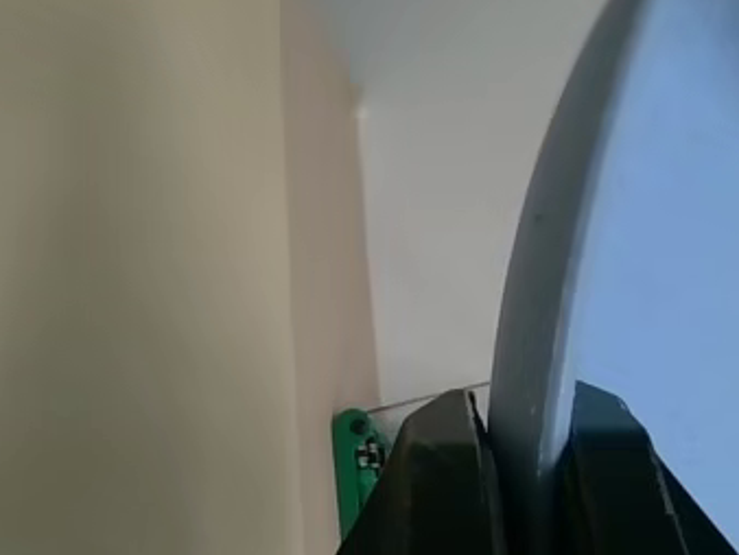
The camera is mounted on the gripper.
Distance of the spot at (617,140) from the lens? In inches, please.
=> 3.2 in
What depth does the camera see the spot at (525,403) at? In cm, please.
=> 7.6 cm
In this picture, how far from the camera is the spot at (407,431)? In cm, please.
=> 7.7 cm
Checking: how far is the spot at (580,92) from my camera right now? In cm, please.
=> 9.0 cm
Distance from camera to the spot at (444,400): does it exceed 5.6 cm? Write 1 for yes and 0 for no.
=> 1
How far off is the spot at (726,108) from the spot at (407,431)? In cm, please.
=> 9.0 cm
